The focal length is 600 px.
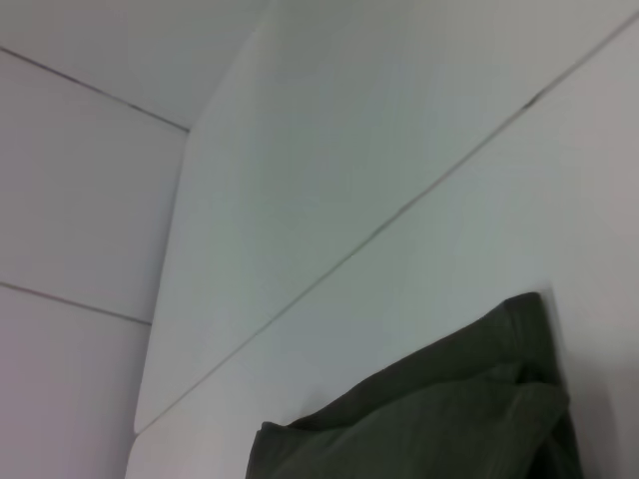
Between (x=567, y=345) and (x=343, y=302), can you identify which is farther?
(x=343, y=302)

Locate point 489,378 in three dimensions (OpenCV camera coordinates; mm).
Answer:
(72, 61, 267)

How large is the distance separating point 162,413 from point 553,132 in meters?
0.612

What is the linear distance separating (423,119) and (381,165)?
2.03 inches

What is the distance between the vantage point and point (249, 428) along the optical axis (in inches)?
20.81

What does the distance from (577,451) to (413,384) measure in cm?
11.3

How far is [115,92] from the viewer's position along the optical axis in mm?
1127

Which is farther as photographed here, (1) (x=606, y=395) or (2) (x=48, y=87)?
(2) (x=48, y=87)

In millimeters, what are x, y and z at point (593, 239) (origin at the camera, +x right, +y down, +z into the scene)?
(122, 0, 277)

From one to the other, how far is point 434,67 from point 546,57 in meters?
0.118

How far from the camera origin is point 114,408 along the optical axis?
0.904m

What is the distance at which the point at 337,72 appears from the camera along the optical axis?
2.055 ft

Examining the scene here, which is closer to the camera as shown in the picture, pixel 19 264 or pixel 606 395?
pixel 606 395

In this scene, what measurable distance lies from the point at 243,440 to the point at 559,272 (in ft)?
1.130

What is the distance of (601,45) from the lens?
0.314 m

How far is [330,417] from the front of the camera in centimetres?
41.3

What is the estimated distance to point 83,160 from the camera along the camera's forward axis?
1.054m

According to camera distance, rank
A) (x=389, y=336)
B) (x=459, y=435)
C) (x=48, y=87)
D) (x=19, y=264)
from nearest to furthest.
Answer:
(x=459, y=435) → (x=389, y=336) → (x=19, y=264) → (x=48, y=87)

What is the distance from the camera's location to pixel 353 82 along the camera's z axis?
581 millimetres

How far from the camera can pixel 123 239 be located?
1031 mm

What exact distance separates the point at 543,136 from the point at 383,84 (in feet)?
0.720

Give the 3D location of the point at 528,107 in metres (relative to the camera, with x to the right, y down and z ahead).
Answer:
(0.116, -0.076, 0.348)

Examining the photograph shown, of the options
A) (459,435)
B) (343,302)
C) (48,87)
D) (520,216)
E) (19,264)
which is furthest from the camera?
(48,87)
